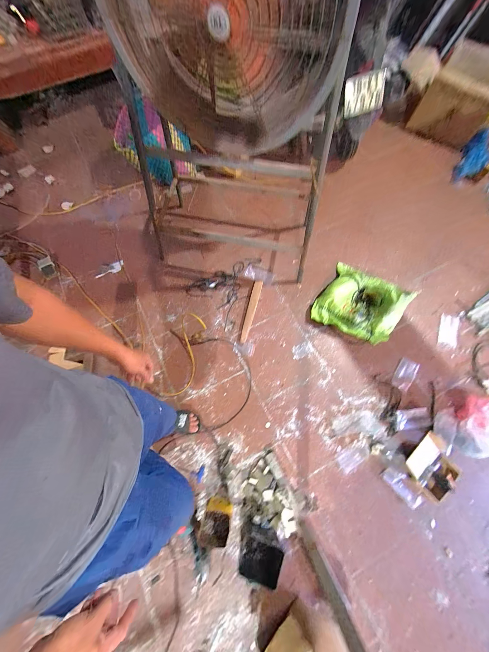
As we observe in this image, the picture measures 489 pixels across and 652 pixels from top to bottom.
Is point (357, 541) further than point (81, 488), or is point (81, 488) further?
point (357, 541)

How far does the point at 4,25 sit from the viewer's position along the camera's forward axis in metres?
1.386

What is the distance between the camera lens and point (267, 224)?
167.0cm

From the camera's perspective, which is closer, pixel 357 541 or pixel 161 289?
pixel 357 541

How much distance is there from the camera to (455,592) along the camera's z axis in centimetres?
96.8

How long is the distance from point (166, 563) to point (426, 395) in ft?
4.866

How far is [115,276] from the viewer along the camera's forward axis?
1437 millimetres

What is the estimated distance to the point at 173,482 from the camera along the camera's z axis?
671 millimetres

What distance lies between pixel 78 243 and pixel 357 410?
6.640ft

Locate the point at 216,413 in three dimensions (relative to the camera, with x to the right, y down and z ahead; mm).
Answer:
(-144, 457, 1183)

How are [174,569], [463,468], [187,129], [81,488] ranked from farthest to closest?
[463,468]
[174,569]
[187,129]
[81,488]

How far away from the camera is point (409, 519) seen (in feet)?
3.425

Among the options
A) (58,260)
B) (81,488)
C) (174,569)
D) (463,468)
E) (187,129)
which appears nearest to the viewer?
(81,488)

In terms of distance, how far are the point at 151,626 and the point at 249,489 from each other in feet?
2.102

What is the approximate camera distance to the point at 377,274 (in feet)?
5.011

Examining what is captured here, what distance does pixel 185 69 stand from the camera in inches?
27.77

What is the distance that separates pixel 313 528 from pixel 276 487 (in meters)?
0.265

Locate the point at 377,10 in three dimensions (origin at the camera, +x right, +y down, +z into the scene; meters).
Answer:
(0.658, -1.556, 1.123)

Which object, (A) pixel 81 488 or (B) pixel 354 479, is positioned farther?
(B) pixel 354 479

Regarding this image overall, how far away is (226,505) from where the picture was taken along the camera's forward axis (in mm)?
1023

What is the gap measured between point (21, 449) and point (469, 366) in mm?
1793

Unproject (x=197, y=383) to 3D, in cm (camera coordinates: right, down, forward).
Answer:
(-25.8, 31.5, 124.0)

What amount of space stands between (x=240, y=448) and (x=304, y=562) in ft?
1.708
